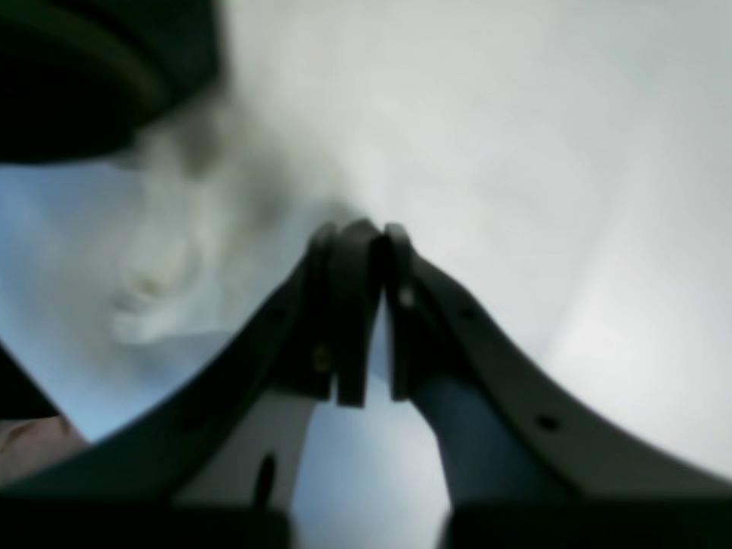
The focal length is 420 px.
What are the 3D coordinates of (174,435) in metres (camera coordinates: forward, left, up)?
(0.057, 0.026, -0.022)

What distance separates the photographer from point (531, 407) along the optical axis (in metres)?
0.060

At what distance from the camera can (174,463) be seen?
0.169ft

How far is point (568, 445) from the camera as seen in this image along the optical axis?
54 mm

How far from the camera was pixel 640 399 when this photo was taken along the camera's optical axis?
0.628 feet

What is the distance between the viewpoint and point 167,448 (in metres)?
0.054

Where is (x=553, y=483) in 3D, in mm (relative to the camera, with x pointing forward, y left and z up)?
(49, -22, -25)

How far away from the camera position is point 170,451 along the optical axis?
0.176ft

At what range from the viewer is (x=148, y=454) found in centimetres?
5.3

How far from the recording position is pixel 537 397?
0.062 m

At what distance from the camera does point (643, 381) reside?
0.191 m

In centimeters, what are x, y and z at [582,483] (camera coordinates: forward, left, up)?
(4.8, -2.5, -2.4)
